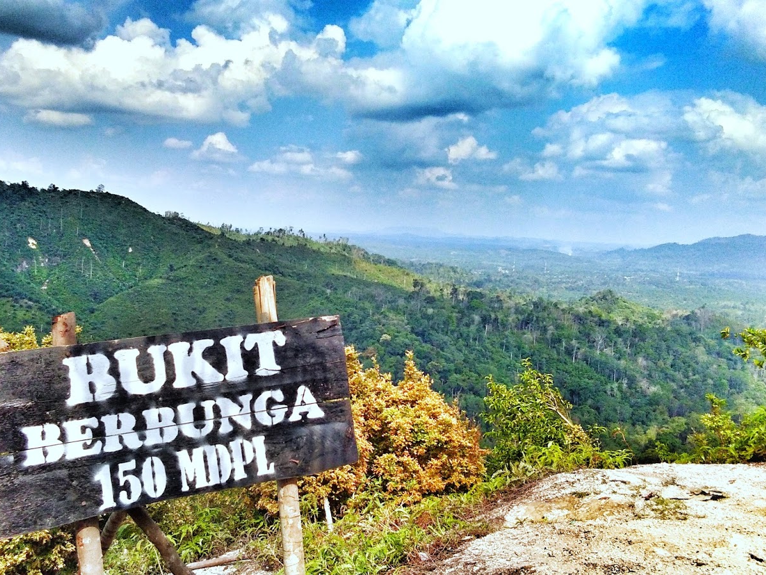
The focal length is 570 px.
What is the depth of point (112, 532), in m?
3.92
